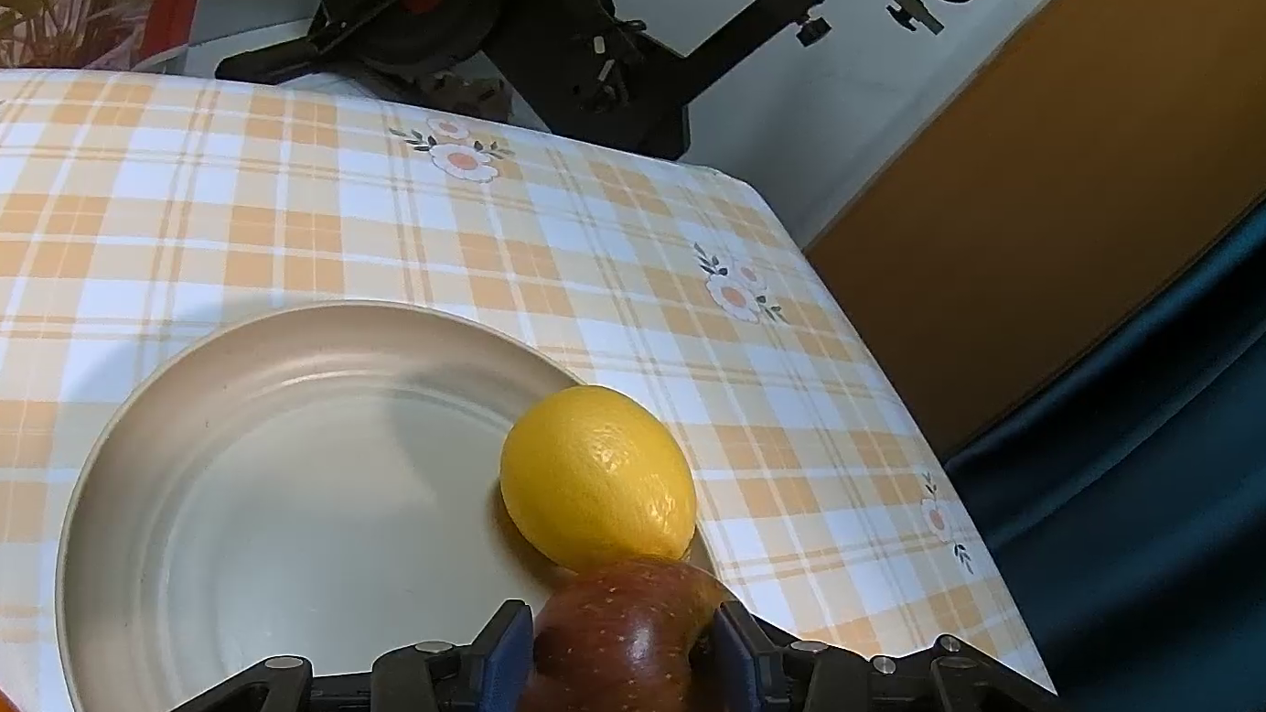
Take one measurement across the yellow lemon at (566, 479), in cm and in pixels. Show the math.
Actual size ≈ 5.6 cm
Edge pixels: (500, 488), (687, 464)
Size in the image = √((687 − 500)² + (488 − 464)²) = 189 px
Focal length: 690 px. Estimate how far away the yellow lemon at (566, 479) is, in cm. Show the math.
Depth = focal length × actual size / size in the image = 690 × 5.6 / 189 = 20.4 cm
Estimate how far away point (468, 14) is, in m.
0.97
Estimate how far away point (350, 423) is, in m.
0.20
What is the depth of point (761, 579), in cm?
27.1
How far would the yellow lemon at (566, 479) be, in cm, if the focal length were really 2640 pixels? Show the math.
Depth = focal length × actual size / size in the image = 2640 × 5.6 / 189 = 78.2 cm
